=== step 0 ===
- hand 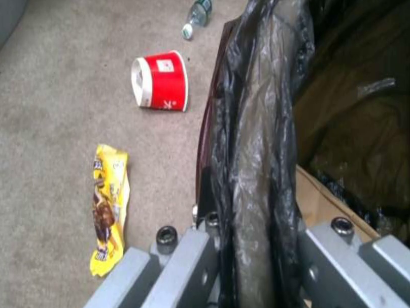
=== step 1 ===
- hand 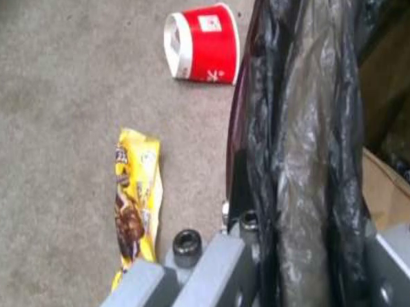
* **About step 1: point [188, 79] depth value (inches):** 24
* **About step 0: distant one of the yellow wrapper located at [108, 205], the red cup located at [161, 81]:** red cup
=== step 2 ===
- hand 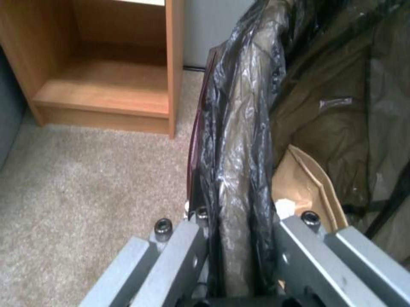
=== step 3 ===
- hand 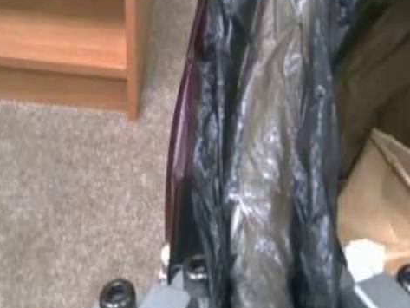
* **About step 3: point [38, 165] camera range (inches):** 22
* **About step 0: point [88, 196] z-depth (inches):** 20
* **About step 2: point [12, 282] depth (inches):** 15
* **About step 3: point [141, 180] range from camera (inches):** 22
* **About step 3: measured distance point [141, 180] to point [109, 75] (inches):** 5
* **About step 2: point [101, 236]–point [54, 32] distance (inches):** 20
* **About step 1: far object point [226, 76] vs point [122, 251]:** point [226, 76]
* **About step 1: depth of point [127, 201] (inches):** 19
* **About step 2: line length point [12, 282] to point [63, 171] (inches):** 8
